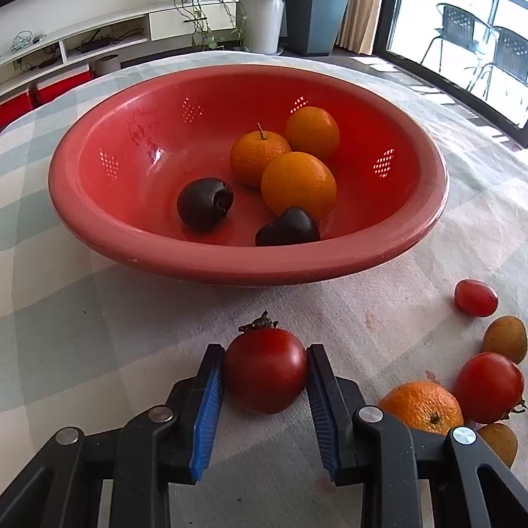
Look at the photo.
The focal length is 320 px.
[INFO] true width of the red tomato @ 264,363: 1.2 in
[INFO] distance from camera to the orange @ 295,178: 5.8 in
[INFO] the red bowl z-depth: 6.5 in
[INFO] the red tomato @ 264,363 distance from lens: 4.1 in
